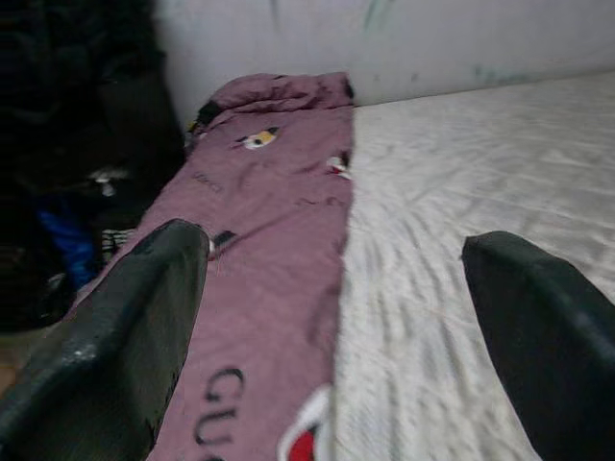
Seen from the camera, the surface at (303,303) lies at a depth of 50 centimeters.
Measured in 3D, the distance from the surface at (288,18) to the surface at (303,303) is 100 centimeters.
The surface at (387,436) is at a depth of 37 centimeters.
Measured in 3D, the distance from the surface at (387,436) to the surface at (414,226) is 36 centimeters.
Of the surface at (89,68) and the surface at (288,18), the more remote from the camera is the surface at (288,18).
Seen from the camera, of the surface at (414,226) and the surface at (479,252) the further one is the surface at (414,226).
